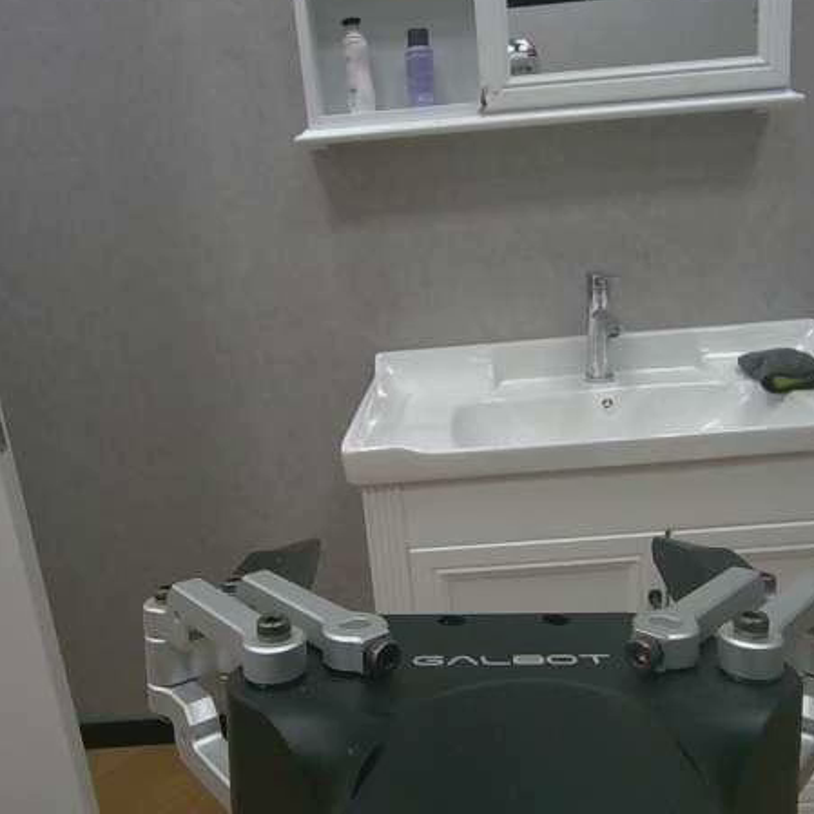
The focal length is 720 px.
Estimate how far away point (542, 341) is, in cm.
128.9
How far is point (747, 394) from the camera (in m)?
1.16
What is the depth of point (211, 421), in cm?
134.8
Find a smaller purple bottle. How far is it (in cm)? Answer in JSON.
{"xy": [421, 62], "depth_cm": 112.0}
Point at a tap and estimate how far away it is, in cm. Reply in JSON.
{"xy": [602, 323], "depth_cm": 120.6}
